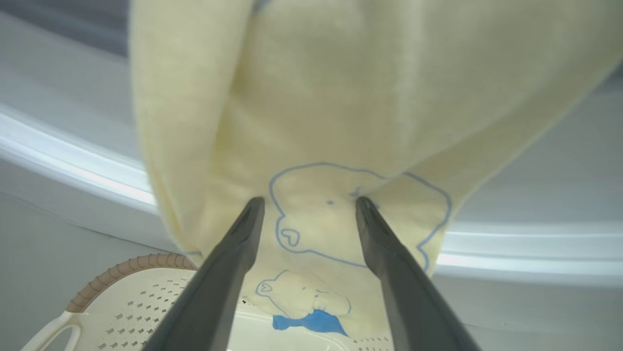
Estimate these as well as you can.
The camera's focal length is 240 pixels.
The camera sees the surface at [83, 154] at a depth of 13cm.
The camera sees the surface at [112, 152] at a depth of 12cm.
